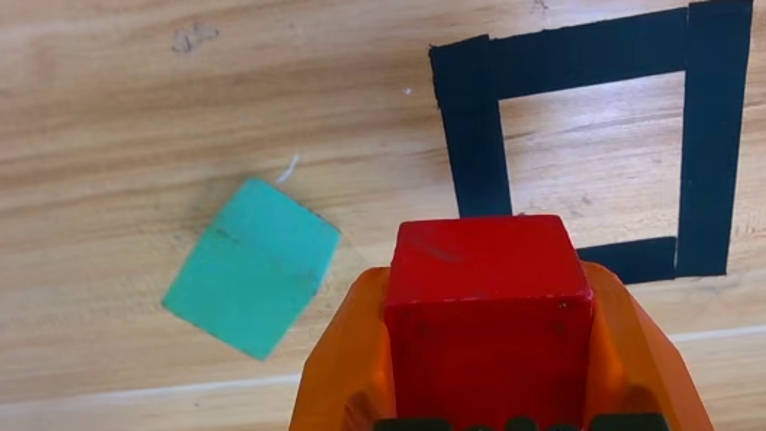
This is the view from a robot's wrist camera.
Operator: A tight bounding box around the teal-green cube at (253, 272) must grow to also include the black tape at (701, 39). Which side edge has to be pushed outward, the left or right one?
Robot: Right
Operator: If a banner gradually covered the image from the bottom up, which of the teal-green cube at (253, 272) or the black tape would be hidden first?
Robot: The teal-green cube
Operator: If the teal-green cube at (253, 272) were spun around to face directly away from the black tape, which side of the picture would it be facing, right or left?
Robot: Left
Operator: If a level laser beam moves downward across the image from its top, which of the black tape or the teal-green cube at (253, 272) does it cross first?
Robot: The black tape
